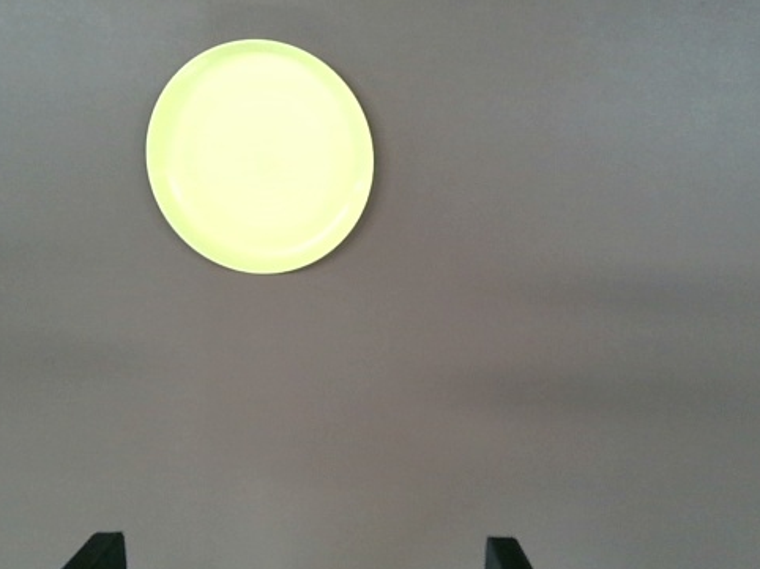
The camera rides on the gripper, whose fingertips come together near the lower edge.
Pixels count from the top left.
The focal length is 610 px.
- For the next grasp on the yellow plate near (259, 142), shift left or shift right?
- From what I can see, left.
- Quick one: in the hand's frame, is the yellow plate up or down from the tool line, and how far? [cm]
- Target offset 17.4 cm up.
- What's the remaining forward stroke to the yellow plate? [cm]
- Approximately 36.3 cm.
